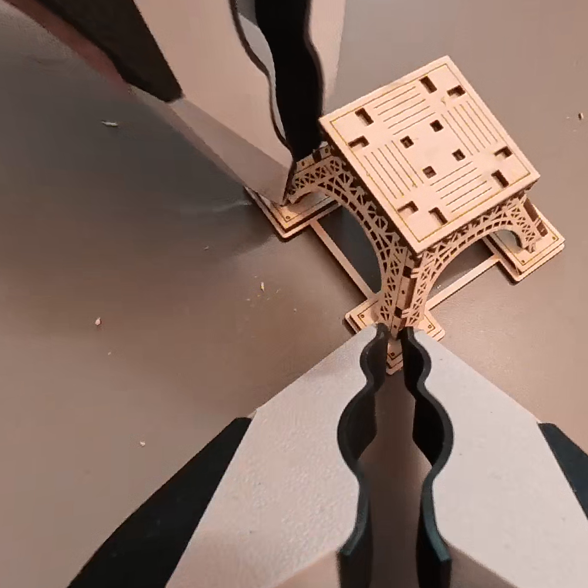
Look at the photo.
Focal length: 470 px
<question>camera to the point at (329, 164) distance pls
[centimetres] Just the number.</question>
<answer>14.9</answer>
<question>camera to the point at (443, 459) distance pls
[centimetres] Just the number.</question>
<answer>7.7</answer>
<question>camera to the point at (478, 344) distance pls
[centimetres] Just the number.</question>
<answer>15.5</answer>
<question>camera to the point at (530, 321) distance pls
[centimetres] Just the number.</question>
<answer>15.7</answer>
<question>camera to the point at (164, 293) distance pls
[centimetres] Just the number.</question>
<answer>16.8</answer>
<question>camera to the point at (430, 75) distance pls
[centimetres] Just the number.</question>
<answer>14.7</answer>
